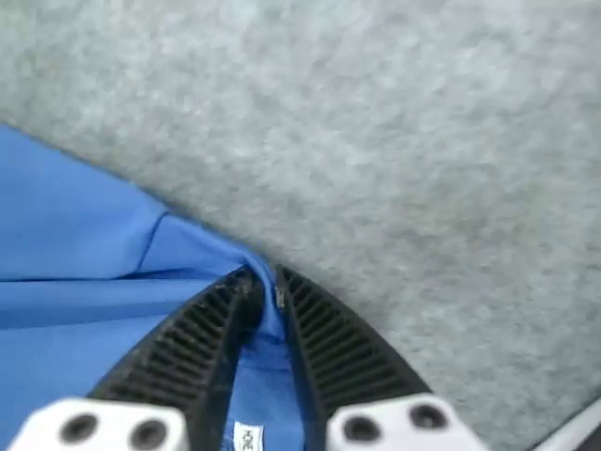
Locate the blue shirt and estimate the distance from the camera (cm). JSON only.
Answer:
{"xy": [84, 254], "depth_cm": 14.3}

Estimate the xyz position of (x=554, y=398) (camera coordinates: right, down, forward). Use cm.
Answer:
(10.2, 7.0, 16.8)

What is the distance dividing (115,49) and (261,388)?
0.384 ft

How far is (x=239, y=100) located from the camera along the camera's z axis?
127 mm

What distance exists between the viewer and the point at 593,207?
5.36 inches

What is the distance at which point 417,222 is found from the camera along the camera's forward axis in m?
0.141

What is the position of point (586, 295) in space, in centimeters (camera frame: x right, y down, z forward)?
(10.1, 2.6, 14.9)

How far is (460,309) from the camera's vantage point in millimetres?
153

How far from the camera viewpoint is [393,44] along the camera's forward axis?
11.9 cm

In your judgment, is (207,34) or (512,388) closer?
(207,34)

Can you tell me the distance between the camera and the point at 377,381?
0.087 metres

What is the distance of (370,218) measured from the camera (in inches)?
5.54

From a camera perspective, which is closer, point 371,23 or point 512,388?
point 371,23

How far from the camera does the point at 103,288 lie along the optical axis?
0.144 meters

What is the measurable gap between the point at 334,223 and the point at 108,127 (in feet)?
0.255

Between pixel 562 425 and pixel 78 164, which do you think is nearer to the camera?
pixel 78 164

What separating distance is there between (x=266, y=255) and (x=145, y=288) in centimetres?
4.2
